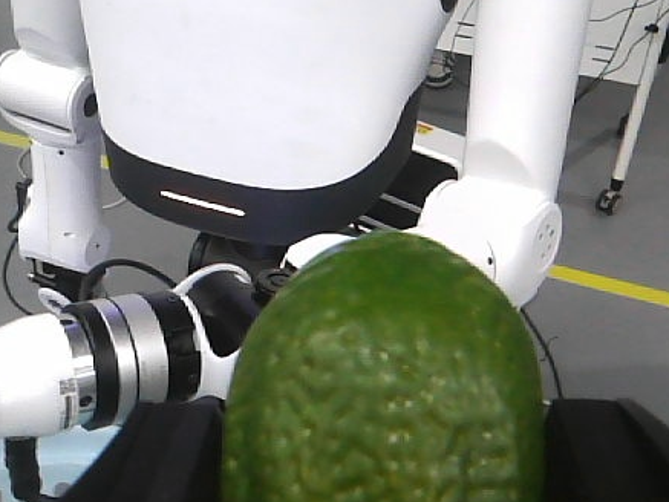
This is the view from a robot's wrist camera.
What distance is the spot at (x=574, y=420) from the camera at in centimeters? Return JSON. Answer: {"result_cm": 10.4}
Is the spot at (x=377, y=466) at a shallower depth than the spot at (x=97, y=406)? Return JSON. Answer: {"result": true}
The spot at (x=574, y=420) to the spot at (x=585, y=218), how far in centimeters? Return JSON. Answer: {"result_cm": 217.6}
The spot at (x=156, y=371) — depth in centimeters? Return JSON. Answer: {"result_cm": 37.3}
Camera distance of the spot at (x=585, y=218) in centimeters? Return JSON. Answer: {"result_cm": 216.1}
